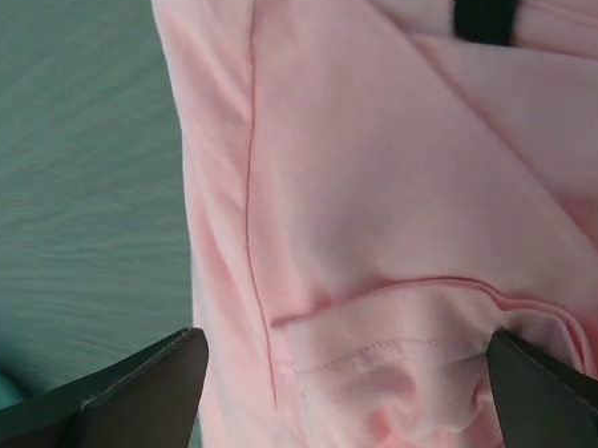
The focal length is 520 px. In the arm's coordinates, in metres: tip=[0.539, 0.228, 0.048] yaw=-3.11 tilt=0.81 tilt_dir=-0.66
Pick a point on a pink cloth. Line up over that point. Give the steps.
Pink cloth: at (407, 190)
Spot straight below the gripper: (356, 332)
Offset right in the picture: about 0.008 m
Offset up in the picture: about 0.042 m
Picture right, in the arm's axes = (cos(yaw), sin(yaw)) = (cos(-3.11), sin(-3.11)) = (-1.000, -0.032)
Picture up, in the arm's axes = (-sin(yaw), cos(yaw)) = (0.032, -1.000)
Move = offset right * picture right + offset up * picture up = 0.008 * (-1.000, -0.032) + 0.042 * (0.032, -1.000) = (-0.007, -0.042) m
New position = tip + move = (0.539, 0.228) + (-0.007, -0.042) = (0.532, 0.186) m
Length of the move = sqrt((-0.007)^2 + (-0.042)^2) = 0.043 m
Lined up before moving (within 0.02 m)? 0.043 >= 0.02, so no
